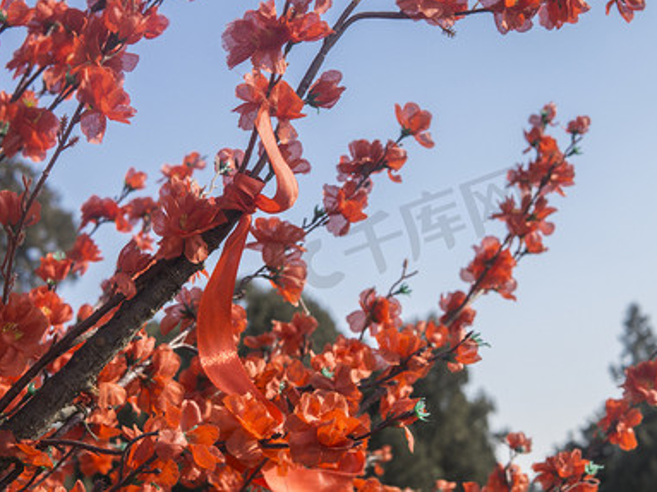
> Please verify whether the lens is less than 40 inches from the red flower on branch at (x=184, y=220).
Yes
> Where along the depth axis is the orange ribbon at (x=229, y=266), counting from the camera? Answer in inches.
The orange ribbon at (x=229, y=266) sits about 20.6 inches away.
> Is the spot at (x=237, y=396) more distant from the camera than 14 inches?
Yes
